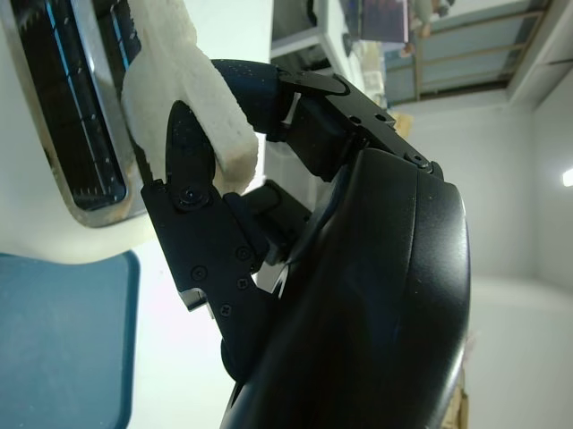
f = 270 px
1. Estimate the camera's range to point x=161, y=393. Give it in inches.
15.0
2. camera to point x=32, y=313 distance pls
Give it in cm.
25.4
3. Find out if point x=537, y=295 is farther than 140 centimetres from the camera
Yep.
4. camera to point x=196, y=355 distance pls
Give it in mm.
443
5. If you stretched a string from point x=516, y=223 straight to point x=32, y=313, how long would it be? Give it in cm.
462.2
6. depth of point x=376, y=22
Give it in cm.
137.4
